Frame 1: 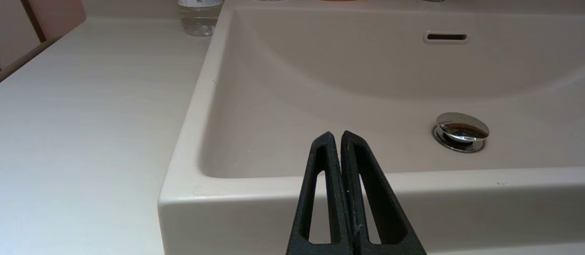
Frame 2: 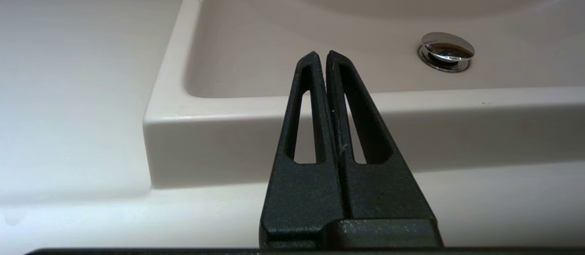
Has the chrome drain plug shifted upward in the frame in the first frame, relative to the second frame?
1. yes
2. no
2. no
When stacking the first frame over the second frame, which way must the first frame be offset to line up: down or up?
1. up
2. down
1. up
